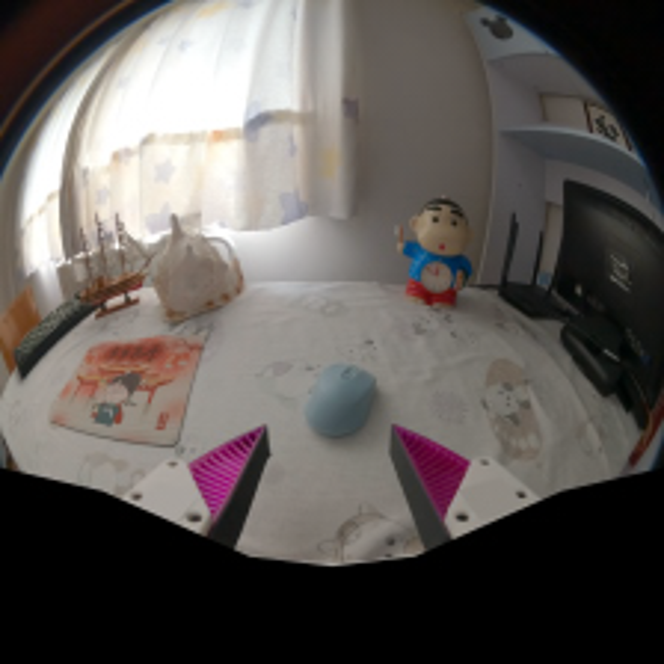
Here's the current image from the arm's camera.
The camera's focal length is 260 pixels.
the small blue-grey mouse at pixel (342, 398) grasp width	6 centimeters
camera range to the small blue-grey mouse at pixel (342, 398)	25 centimeters
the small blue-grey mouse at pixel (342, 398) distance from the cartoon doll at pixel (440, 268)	34 centimeters
